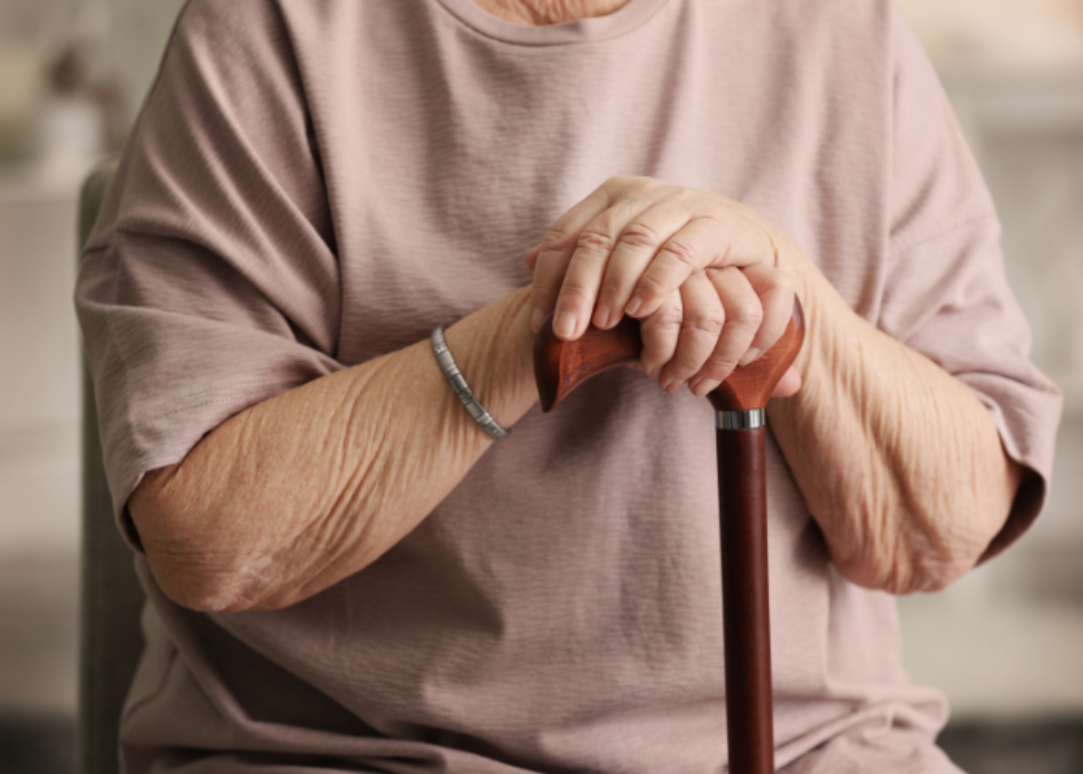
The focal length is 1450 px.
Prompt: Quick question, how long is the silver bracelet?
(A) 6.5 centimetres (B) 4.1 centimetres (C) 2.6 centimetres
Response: A

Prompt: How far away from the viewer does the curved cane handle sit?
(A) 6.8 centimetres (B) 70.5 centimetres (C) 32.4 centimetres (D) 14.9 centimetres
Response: B

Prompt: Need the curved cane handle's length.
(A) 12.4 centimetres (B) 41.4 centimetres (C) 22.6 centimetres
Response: A

